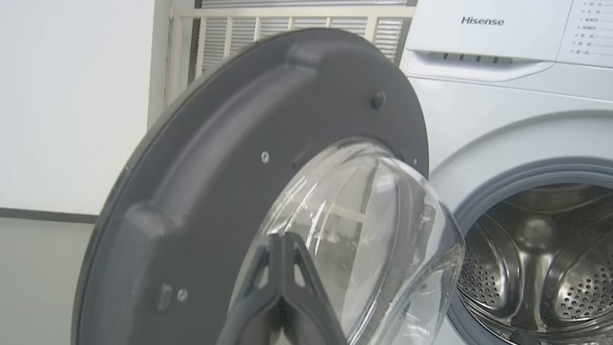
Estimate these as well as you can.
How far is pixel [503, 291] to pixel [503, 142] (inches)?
About 10 inches apart.
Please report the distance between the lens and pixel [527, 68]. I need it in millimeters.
It's 453 millimeters away.
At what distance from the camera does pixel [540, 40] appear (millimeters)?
It's 442 millimeters away.
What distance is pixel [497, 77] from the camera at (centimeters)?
It's roughly 47 centimeters from the lens.
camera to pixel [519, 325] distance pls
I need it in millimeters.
538 millimeters or so.
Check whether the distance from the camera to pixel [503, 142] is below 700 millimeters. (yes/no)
Yes
